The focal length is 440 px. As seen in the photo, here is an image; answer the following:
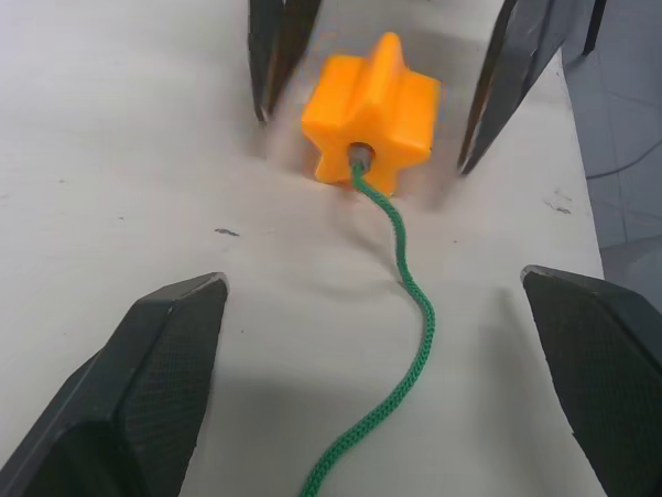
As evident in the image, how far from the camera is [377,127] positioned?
101 millimetres

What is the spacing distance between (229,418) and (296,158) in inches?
2.81

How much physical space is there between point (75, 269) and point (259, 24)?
0.248 ft

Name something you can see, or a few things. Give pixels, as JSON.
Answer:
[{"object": "green lace", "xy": [409, 278]}]

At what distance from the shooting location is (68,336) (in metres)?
0.098

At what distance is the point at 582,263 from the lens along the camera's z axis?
116mm

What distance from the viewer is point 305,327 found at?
0.102 metres

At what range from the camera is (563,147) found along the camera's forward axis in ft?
0.460

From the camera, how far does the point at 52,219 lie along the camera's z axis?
0.111m

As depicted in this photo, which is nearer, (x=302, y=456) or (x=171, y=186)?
(x=302, y=456)

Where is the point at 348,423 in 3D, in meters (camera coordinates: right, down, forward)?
(0.004, 0.037, 0.092)

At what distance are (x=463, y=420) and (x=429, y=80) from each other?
3.32 inches

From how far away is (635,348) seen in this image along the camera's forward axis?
6.3 centimetres

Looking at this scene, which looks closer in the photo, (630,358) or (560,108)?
(630,358)

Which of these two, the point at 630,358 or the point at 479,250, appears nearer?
the point at 630,358

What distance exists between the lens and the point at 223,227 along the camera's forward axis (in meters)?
0.112

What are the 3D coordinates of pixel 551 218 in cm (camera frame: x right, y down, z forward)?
(6.4, -0.9, 12.4)
